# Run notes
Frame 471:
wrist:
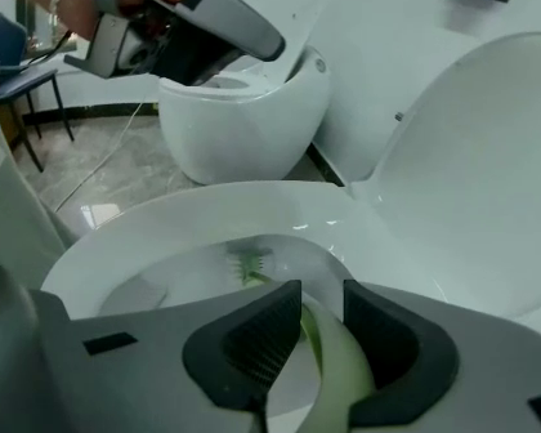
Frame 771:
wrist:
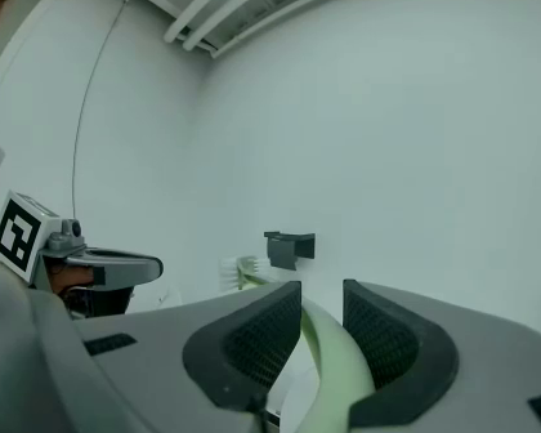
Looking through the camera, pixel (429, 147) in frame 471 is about 23 cm away.
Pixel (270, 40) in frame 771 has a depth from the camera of 102 cm.
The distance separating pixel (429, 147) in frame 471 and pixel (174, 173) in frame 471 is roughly 97 cm.
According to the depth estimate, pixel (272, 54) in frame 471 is 12 cm from the camera.
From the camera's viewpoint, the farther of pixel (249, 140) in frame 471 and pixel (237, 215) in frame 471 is pixel (249, 140) in frame 471.
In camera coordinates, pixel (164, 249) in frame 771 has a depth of 138 cm.
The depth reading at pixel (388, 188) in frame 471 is 30 cm.
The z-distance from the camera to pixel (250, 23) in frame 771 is 126 cm.
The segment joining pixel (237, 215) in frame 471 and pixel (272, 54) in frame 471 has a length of 20 cm.
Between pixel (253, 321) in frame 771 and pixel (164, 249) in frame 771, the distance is 152 cm.
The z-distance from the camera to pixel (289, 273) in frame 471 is 36 cm.
